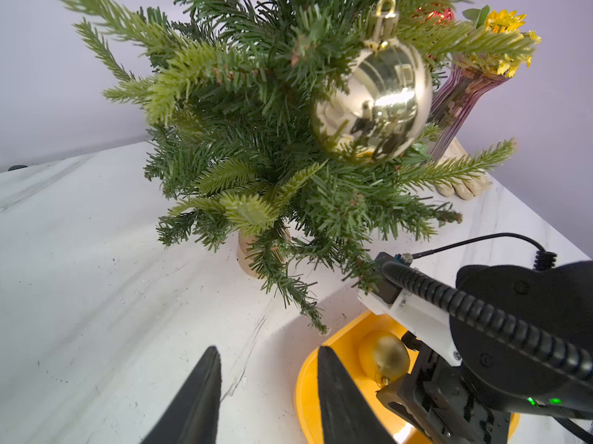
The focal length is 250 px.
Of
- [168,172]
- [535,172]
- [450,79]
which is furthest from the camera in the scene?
[535,172]

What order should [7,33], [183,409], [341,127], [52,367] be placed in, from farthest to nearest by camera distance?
[7,33]
[52,367]
[341,127]
[183,409]

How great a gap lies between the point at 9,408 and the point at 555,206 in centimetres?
98.9

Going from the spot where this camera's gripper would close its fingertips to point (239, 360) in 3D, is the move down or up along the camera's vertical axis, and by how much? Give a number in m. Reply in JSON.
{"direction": "down", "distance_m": 0.115}

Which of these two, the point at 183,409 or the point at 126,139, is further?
the point at 126,139

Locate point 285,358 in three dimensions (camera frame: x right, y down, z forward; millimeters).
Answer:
(-15, 166, 326)

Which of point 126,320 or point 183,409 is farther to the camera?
point 126,320

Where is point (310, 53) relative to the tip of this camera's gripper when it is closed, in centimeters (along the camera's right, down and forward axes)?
(1.4, -11.3, 0.5)

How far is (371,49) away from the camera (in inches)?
4.41

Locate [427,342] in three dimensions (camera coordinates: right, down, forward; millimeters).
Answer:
(97, 84, 198)

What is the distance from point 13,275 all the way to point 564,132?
1000 millimetres

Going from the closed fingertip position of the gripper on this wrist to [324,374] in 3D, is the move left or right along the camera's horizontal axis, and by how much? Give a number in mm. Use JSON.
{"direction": "right", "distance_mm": 18}

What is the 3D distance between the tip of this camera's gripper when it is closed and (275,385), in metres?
0.254

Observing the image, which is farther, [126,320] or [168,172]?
[126,320]

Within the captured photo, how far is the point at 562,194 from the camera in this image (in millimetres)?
610

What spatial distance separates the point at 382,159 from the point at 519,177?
2.358 feet

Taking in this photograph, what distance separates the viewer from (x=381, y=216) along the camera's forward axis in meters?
0.171

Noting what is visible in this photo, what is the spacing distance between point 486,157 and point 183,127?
0.827 feet

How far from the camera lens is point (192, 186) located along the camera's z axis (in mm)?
205

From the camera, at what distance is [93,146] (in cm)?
44.5

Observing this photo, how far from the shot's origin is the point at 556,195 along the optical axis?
2.022 feet

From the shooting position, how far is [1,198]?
33.7 cm

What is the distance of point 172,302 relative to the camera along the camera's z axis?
1.070ft

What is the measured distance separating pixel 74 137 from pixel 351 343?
0.564 metres

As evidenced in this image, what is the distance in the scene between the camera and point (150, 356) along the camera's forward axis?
28.9 cm

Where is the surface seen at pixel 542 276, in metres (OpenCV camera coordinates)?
(0.128, 0.027, 0.144)

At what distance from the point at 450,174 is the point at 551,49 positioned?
0.596 m
